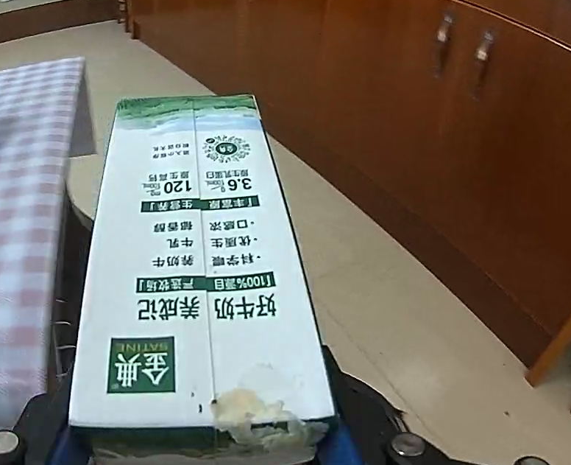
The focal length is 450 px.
Estimate how far from the lens the long green-and-white milk carton at (197,275) is.
Answer: 0.103 m
Estimate how far from the lens point (355,115) is.
Answer: 1.022 m
Estimate how far from the lens point (471,391) is.
Answer: 0.743 m
Estimate how far from the lens point (209,233) is.
Answer: 0.112 m
Estimate how far from the lens point (409,197) is.
Answer: 0.958 m
Estimate how far from the lens point (123,174) is.
Answer: 0.123 m
Measure point (123,174) to the long green-and-white milk carton at (197,275), straight line.
Answer: 0.042 m
Tell me how far into the scene point (511,279) sits, measured from the camera.
Answer: 0.777 m
